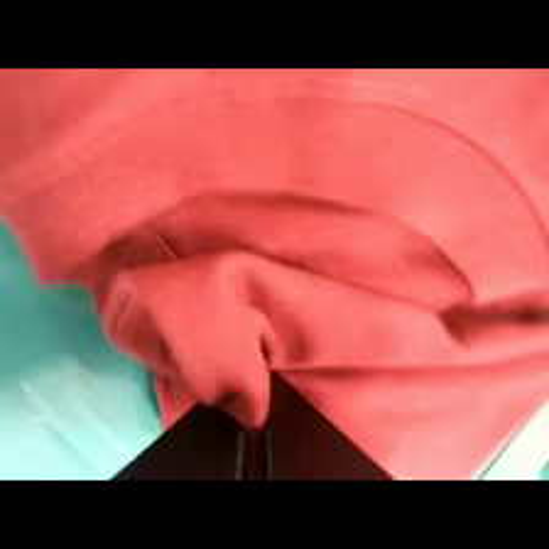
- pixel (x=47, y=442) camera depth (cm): 17.6
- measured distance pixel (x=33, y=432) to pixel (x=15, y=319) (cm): 3.6
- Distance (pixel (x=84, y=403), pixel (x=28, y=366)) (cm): 2.1
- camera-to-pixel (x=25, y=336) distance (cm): 16.3
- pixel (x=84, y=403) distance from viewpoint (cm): 17.7
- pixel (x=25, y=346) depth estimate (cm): 16.4
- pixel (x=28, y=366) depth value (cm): 16.6
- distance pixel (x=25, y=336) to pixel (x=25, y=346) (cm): 0.3
